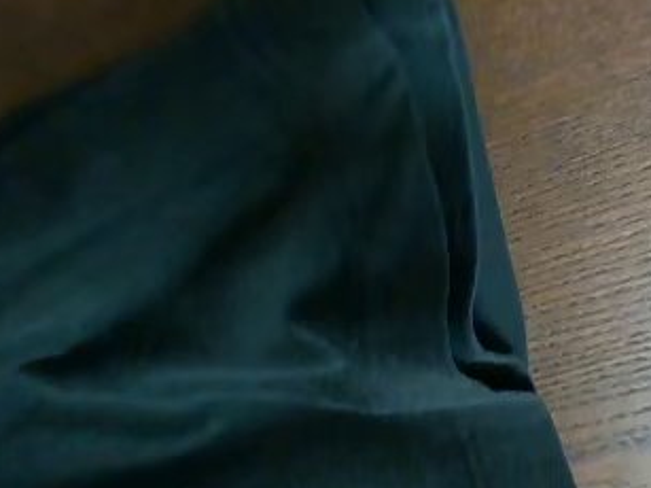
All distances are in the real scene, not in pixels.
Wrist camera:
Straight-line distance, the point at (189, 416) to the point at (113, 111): 3 inches.
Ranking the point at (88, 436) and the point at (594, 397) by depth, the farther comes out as the point at (88, 436).
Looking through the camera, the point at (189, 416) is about 7 inches away.
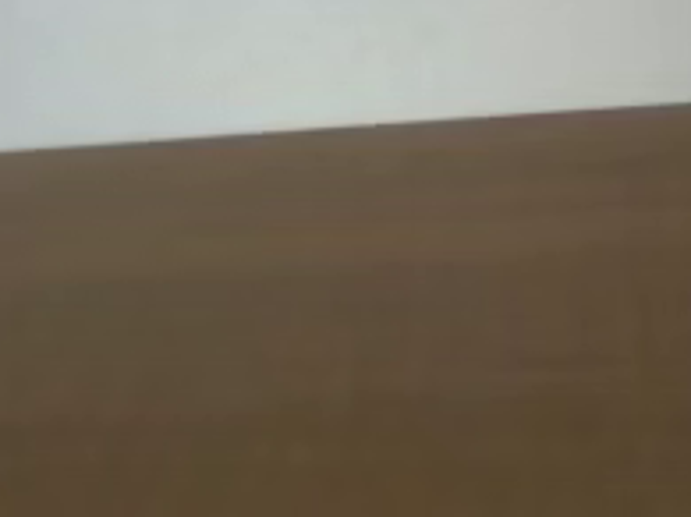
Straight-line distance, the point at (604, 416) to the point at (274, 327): 6 inches.
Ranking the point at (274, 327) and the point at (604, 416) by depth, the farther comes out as the point at (274, 327).
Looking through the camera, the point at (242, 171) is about 24 inches away.
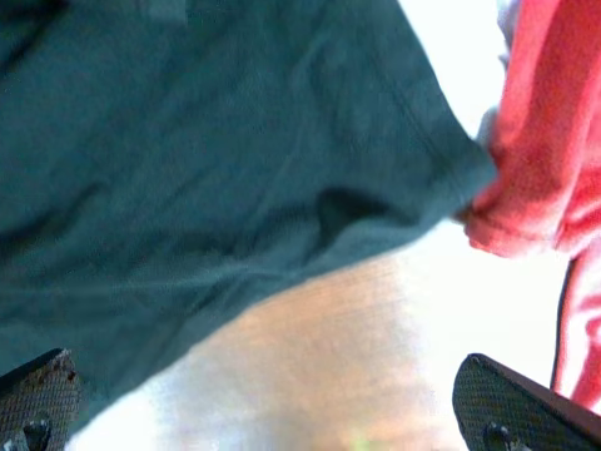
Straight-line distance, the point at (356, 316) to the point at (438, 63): 7 inches.
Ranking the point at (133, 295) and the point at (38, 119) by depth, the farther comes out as the point at (133, 295).
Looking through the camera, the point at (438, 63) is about 8 inches away.
